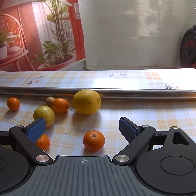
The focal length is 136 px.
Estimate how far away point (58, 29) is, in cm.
99.0
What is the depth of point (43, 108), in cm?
26.9
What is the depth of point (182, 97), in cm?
26.7
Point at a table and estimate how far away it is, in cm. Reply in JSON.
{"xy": [152, 116], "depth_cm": 26.0}
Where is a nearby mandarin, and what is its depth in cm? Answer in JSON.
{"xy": [93, 140], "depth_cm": 21.1}
